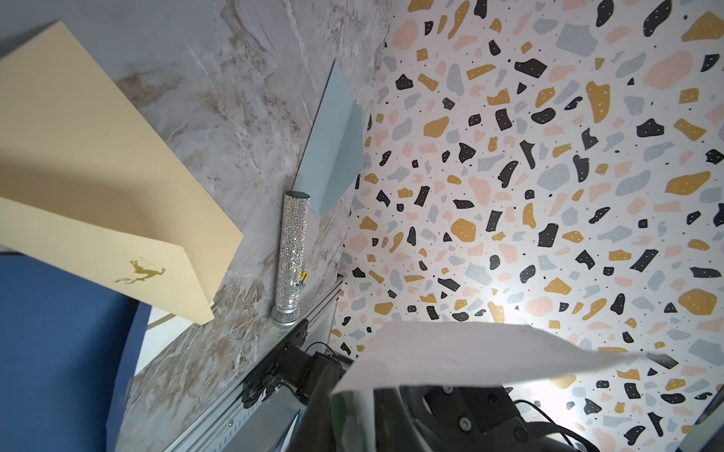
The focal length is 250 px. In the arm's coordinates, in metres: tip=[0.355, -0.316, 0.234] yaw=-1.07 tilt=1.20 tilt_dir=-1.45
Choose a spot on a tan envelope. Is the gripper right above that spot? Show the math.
Tan envelope: pixel (129, 245)
Spot straight below the gripper: (64, 237)
Gap right in the picture ≈ 0.017 m
Gap up in the picture ≈ -0.023 m
Picture right, in the arm's axes = (cos(yaw), sin(yaw)) = (cos(-1.07), sin(-1.07)) = (0.480, -0.877)
Picture up, in the arm's axes = (-sin(yaw), cos(yaw)) = (0.877, 0.480)
Move = gap right × picture right + gap up × picture up = 0.017 × (0.480, -0.877) + (-0.023) × (0.877, 0.480) = (-0.012, -0.026) m
New position = tip + move = (0.355, -0.316) + (-0.012, -0.026) = (0.343, -0.342) m
Distance to move = √((-0.012)² + (-0.026)²) = 0.029 m
Lined up (within 0.02 m)? 0.029 ≥ 0.02, so no
